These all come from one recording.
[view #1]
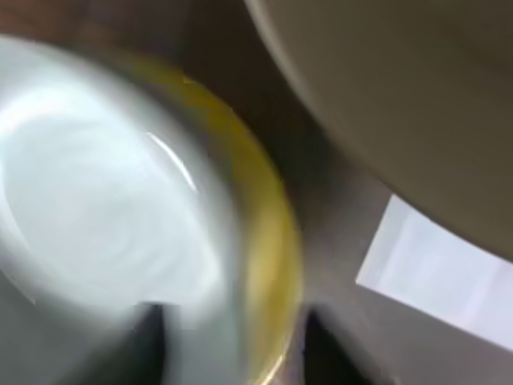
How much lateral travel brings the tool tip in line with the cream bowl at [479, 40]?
Right: 0.082 metres.
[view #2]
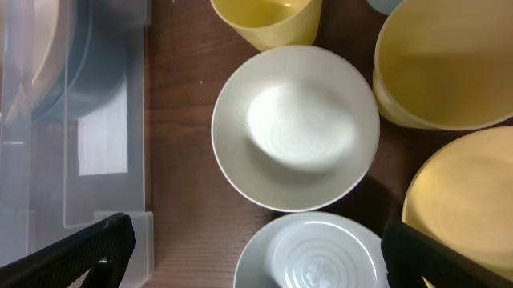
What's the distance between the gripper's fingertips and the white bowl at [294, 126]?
About 0.146 metres.
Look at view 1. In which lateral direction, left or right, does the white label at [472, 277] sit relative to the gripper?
Right.
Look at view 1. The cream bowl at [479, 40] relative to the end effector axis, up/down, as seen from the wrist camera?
Up: 0.039 metres.
